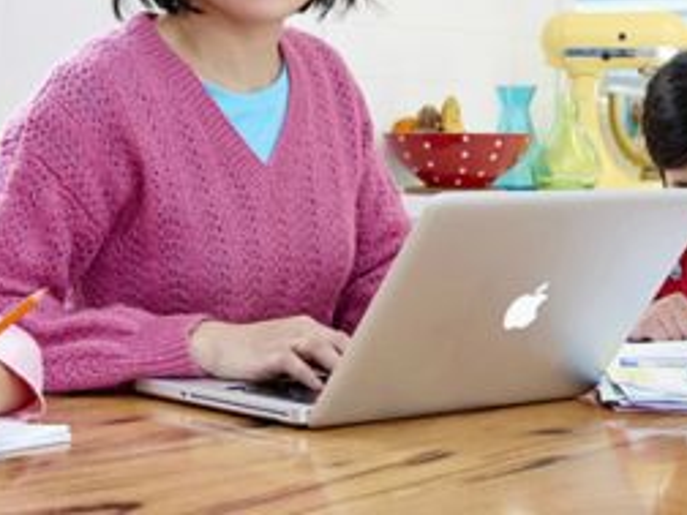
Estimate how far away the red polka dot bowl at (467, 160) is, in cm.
327.3
